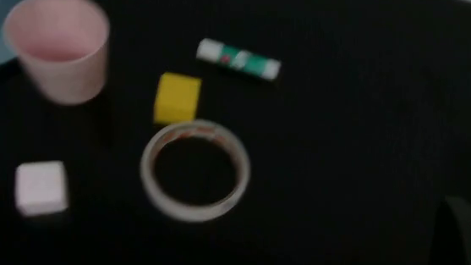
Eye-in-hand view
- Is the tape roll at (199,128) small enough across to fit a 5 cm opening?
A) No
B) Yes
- A) No
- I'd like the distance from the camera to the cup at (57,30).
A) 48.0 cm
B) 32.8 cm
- A) 48.0 cm
